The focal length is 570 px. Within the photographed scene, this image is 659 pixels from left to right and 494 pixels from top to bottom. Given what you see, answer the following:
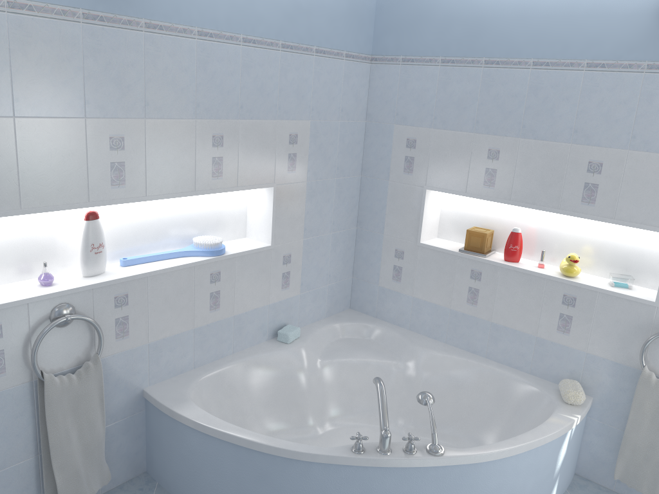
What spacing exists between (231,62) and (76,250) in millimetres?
1074

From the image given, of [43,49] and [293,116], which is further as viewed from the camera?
[293,116]

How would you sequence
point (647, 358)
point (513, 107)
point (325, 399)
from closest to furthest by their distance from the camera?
point (647, 358) < point (513, 107) < point (325, 399)

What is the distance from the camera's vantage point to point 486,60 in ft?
9.60

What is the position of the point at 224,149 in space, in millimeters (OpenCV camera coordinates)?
(-491, -458, 2681)

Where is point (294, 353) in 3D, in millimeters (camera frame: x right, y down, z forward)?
(-194, 588, 3151)

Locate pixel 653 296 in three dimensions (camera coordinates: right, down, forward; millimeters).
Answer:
(1519, 231, 2676)

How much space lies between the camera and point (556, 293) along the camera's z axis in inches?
114

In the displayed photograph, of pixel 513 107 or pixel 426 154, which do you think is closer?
pixel 513 107

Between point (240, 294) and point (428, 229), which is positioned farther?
point (428, 229)

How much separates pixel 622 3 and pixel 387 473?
2242 mm

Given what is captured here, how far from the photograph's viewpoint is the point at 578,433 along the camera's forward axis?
9.08 ft

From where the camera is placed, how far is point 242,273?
295 cm

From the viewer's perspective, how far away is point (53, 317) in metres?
2.20

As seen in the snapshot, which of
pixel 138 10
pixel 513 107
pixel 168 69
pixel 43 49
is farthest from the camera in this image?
pixel 513 107

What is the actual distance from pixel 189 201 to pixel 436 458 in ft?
5.40

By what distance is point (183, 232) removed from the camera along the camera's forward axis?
112 inches

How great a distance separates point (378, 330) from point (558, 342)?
1.07 meters

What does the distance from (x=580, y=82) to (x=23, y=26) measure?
2316 millimetres

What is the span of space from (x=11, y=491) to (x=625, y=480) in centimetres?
273

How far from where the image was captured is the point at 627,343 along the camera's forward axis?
2706 mm

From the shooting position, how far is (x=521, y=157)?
289cm

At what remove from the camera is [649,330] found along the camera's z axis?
2.64 meters
